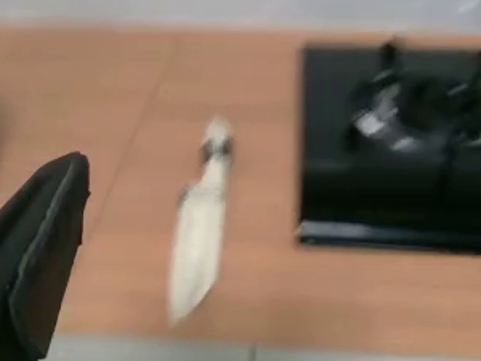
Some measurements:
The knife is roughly 1.5 in across.
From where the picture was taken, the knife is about 18.2 in away.
